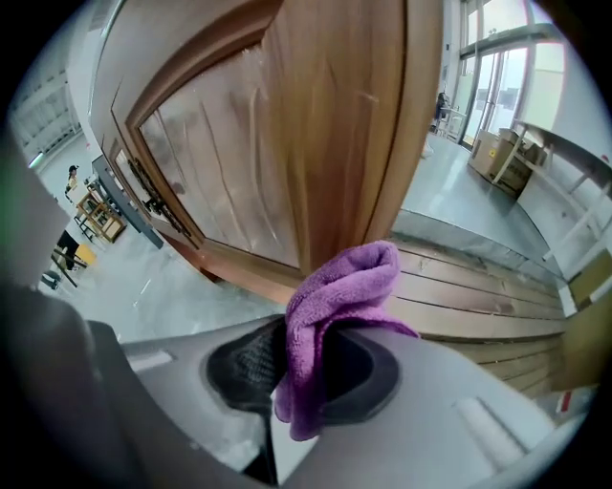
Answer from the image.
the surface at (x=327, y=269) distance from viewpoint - 3 inches
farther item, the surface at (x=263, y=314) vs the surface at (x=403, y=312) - the surface at (x=263, y=314)
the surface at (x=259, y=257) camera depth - 7 inches
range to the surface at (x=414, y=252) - 19 inches
